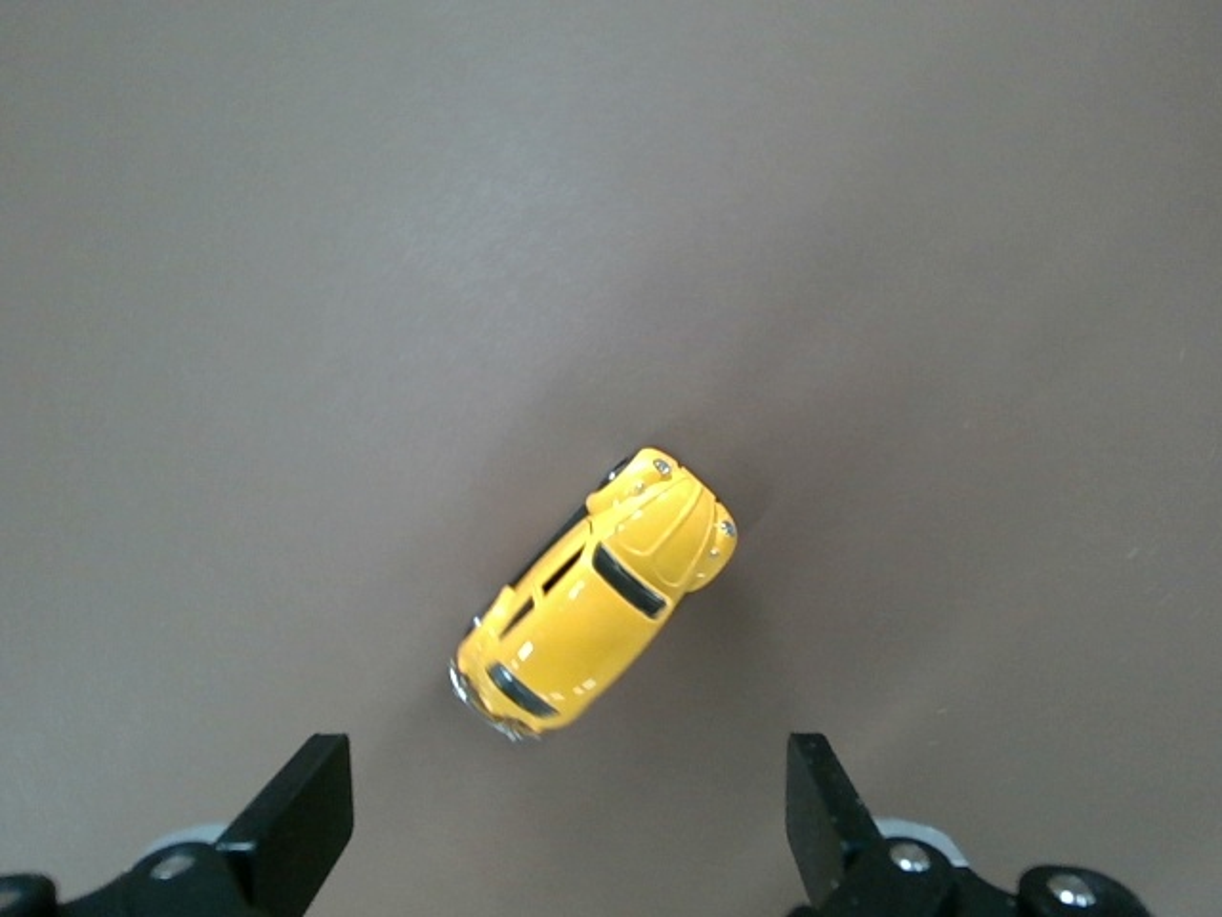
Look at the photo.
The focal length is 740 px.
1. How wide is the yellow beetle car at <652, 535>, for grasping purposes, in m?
0.047 meters
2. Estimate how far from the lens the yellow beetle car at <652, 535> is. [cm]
23.4 centimeters
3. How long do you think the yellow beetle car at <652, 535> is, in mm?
111 millimeters
